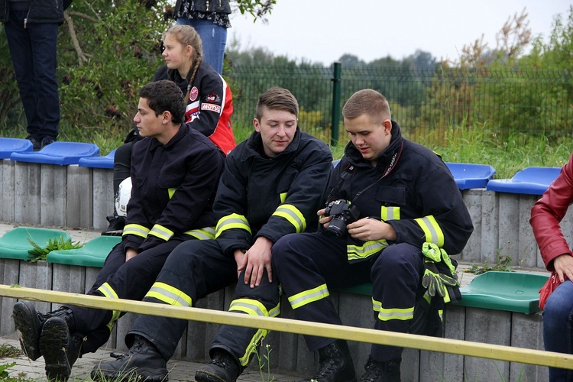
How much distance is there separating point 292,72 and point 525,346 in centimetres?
1433

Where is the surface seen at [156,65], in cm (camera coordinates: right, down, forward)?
(-137, -132, 1730)

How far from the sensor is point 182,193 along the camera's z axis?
29.8 ft

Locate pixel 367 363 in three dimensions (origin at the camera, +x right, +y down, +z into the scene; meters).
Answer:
(0.37, 0.79, 7.56)

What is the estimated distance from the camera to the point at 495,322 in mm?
7797

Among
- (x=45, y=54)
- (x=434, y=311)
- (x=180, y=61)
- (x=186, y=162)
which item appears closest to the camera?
(x=434, y=311)

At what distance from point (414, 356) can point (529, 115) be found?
11.0 metres

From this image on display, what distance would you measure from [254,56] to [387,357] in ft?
161

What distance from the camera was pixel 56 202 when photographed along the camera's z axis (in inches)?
541

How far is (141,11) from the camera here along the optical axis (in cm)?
1731

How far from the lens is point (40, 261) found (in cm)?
1023

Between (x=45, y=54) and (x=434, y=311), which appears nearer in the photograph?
(x=434, y=311)

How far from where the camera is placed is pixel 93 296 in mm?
7152

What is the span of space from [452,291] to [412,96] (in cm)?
1304

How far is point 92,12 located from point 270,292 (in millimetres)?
12158

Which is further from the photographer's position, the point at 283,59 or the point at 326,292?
the point at 283,59

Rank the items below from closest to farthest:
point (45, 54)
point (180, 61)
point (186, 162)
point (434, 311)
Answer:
1. point (434, 311)
2. point (186, 162)
3. point (180, 61)
4. point (45, 54)

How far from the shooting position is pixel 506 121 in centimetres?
1902

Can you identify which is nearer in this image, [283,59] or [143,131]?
[143,131]

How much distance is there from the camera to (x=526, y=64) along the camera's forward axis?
24.0m

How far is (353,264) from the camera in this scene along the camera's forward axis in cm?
818

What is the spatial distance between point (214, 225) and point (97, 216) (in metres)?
4.10

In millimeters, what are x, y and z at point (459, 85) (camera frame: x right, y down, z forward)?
(2126, -1291, 20219)
